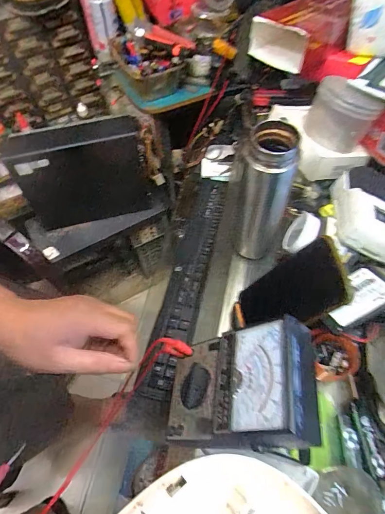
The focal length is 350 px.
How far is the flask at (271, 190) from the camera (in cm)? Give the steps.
Edges: (272, 120), (261, 258)
Physical size ~ 18.2 cm
Apparent size = sqrt((272 - 261)**2 + (258 - 120)**2) = 138 px
Distance = focal length * physical size / apparent size = 350 * 18.2 / 138 = 46.2 cm
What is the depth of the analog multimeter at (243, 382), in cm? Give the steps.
Edges: (172, 386), (317, 386)
Physical size ~ 15.1 cm
Apparent size = 317 - 172 = 145 px
Distance = focal length * physical size / apparent size = 350 * 15.1 / 145 = 36.4 cm
